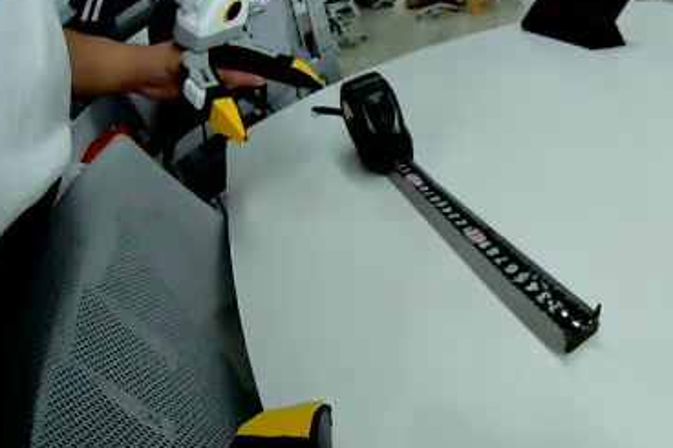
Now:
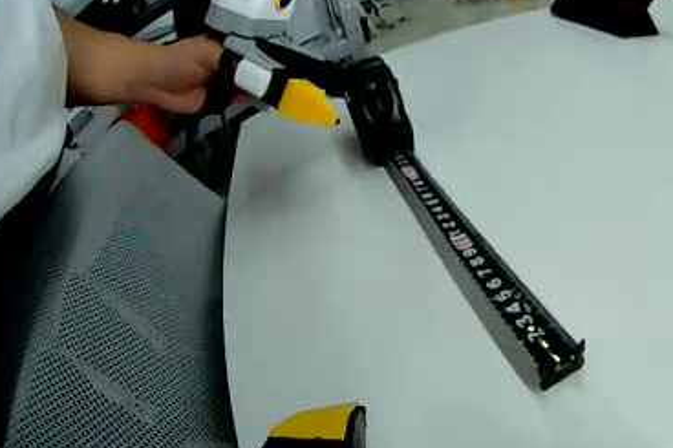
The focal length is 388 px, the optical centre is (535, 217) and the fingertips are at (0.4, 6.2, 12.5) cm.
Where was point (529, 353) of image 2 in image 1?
[553, 321]
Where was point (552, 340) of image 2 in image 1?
[571, 309]
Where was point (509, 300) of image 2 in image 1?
[527, 281]
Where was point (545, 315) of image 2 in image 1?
[562, 290]
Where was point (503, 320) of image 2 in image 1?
[526, 297]
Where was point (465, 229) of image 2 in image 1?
[476, 225]
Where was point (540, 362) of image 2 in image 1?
[564, 328]
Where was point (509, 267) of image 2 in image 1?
[522, 254]
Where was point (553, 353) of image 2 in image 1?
[573, 320]
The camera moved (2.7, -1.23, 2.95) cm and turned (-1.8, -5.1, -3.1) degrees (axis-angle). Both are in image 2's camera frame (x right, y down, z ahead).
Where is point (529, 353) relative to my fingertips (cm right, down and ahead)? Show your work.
Same point in image 1: (553, 321)
Lens distortion: small
Without the rotation = (553, 321) rotated by (1.8, 5.1, 3.1) degrees = (582, 311)
Parallax in x = 582 - 529 = 53 px
Pixels from centre = 582 - 535 = 47 px
Depth = (focal length * move right - pixels from centre * move ahead) / parallax = (388 * 2.7 - 47 * 2.95) / 53 = (1047.6 - 138.65) / 53 = 908.95 / 53 = 17.2 cm
Right of the camera ≈ -0.3 cm
Down from the camera ≈ 6.3 cm
From the fingertips = (right, down, depth) - fingertips = (-0.3, 6.3, 17.2) - (0.4, 6.2, 12.5) = (-0.7, 0.1, 4.7) cm
Between the fingers? no
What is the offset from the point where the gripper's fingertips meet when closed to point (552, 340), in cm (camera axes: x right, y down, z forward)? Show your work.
Same point in image 1: (571, 309)
Lens distortion: small
Without the rotation = (571, 309) rotated by (1.8, 5.1, 3.1) degrees = (601, 300)
Parallax in x = 601 - 552 = 49 px
Pixels from centre = 601 - 535 = 66 px
Depth = (focal length * move right - pixels from centre * move ahead) / parallax = (388 * 2.7 - 66 * 2.95) / 49 = (1047.6 - 194.7) / 49 = 852.9 / 49 = 17.4 cm
Right of the camera ≈ 0.8 cm
Down from the camera ≈ 5.7 cm
From the fingertips = (right, down, depth) - fingertips = (0.8, 5.7, 17.4) - (0.4, 6.2, 12.5) = (0.4, -0.5, 4.9) cm
Between the fingers? no
